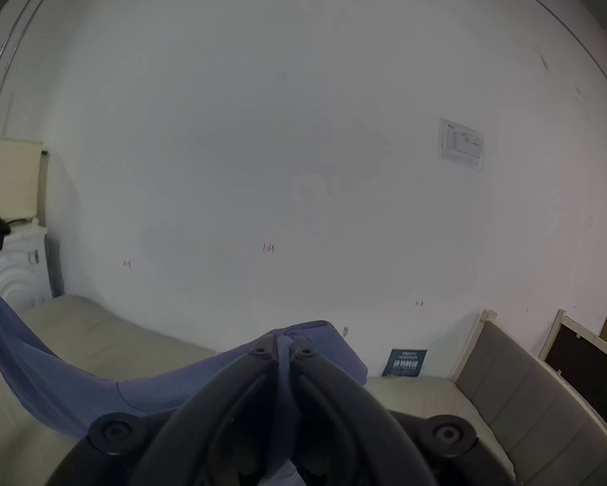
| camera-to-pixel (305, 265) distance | 821mm |
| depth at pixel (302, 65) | 695mm |
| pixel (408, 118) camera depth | 719mm |
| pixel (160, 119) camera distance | 739mm |
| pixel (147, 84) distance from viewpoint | 708mm |
